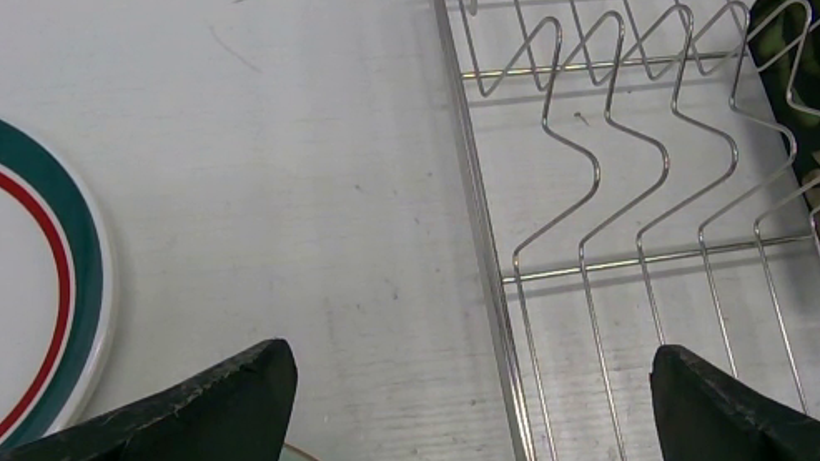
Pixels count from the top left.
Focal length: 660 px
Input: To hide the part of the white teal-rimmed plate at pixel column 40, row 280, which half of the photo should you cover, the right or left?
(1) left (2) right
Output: 1
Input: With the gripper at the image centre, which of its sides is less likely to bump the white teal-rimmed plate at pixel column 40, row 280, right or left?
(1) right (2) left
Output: 1
